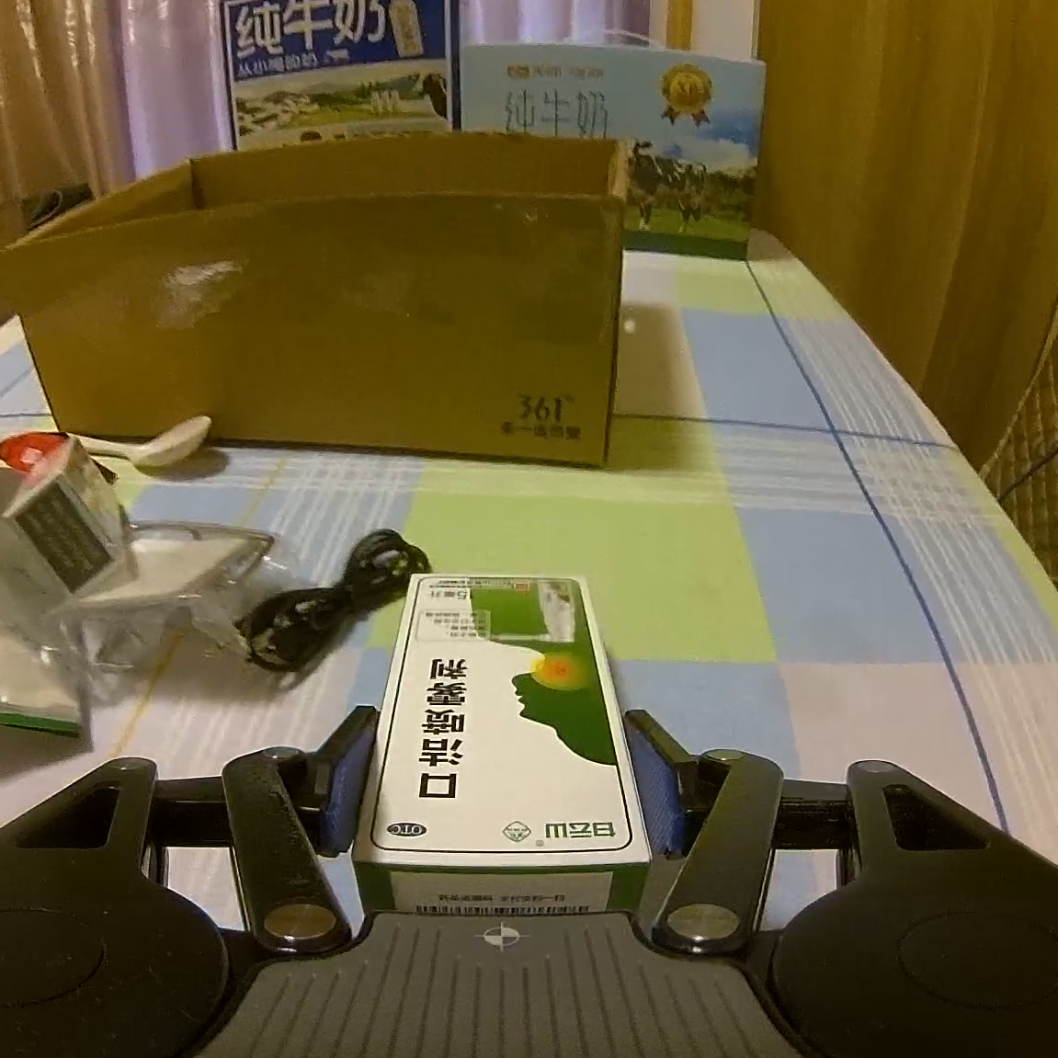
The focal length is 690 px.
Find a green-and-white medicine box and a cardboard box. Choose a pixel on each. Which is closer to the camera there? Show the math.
Green-and-white medicine box: at (499, 796), depth ≈ 11.4 cm
Cardboard box: at (407, 290), depth ≈ 27.9 cm
Depths: 11.4 < 27.9
Answer: green-and-white medicine box
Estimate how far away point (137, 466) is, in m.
0.343
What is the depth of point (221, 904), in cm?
16.3
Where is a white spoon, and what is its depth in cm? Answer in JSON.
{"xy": [182, 438], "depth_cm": 32.4}
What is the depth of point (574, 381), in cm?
29.8
